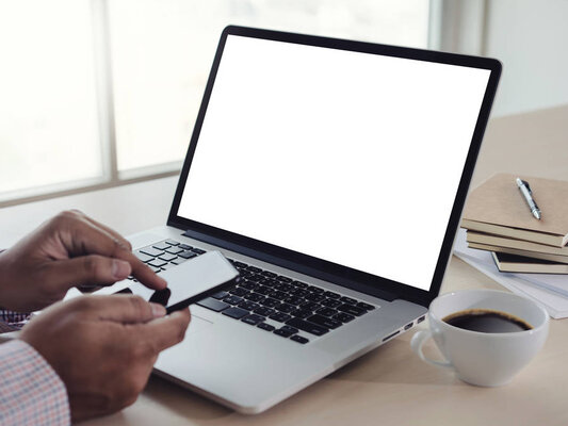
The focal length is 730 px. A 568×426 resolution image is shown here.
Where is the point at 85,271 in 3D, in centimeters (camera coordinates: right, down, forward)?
(-19, 6, 71)

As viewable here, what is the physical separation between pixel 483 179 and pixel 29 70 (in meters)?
2.30

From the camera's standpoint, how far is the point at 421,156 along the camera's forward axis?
0.85 m

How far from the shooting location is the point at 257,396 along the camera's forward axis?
2.15 ft

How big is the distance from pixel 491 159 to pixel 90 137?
2304 mm

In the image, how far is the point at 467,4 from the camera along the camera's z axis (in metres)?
4.27

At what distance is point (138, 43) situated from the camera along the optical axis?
3.36 metres

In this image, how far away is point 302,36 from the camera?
99 cm

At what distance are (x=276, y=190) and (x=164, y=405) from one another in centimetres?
37

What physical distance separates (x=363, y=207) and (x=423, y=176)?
0.08 meters

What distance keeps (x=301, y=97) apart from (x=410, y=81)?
161mm

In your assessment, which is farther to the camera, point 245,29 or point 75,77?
point 75,77

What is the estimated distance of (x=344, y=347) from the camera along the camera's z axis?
73 cm

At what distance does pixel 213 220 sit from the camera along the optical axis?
1.02 m

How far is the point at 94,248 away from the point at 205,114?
0.37 m

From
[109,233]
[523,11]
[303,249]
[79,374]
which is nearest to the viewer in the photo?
[79,374]

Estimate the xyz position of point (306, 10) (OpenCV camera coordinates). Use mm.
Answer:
(122, -1104, 3978)

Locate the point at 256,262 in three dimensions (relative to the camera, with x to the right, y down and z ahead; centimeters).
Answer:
(-4, 6, 94)

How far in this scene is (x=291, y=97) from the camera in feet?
3.23

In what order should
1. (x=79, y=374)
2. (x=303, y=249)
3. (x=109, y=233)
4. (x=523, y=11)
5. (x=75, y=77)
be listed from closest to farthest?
(x=79, y=374) → (x=109, y=233) → (x=303, y=249) → (x=75, y=77) → (x=523, y=11)

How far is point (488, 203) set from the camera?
104cm

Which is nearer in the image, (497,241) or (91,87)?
(497,241)

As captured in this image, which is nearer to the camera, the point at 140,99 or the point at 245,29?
the point at 245,29
